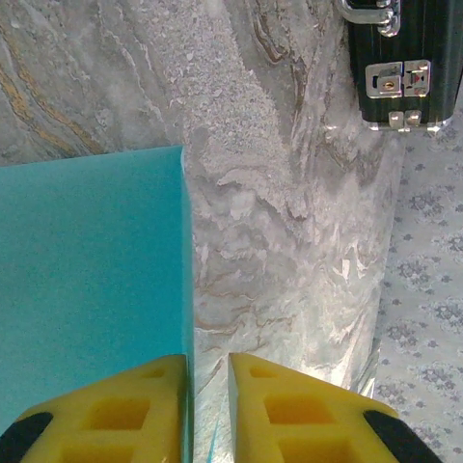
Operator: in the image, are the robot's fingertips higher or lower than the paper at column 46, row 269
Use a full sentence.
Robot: The robot's fingertips are lower in the image.
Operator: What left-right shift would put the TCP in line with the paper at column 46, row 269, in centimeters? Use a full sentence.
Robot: Measured left/right from the fingertips, the paper at column 46, row 269 sits 4.5 cm to the left.
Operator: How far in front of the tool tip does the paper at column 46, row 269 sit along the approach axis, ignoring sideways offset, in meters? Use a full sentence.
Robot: Looking down the gripper's axis, the fingertips are behind the paper at column 46, row 269 by 0.023 m.
